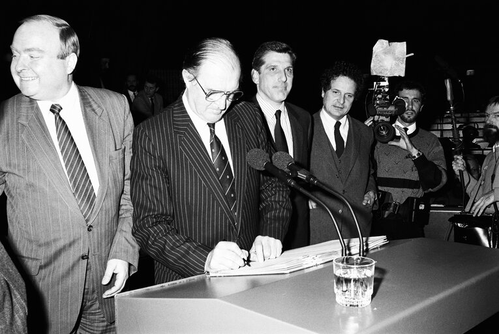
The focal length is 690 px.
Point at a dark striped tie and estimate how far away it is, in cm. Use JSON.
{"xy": [74, 164], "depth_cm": 197.9}
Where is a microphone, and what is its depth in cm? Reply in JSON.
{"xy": [282, 175], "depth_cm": 168.1}
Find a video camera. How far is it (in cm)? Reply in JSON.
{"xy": [383, 109], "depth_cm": 332.4}
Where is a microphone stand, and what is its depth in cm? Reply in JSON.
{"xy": [456, 147], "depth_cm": 347.1}
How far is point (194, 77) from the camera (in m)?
1.935
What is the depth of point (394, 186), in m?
3.339
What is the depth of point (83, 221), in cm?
196.7
